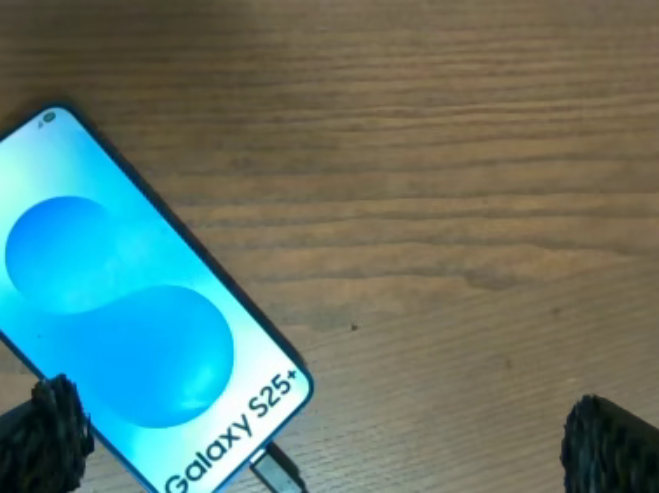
Query: From the wrist camera view, how far is the phone seen at (60,246) from the fingertips? Use cm. Number only.
Result: 15.9
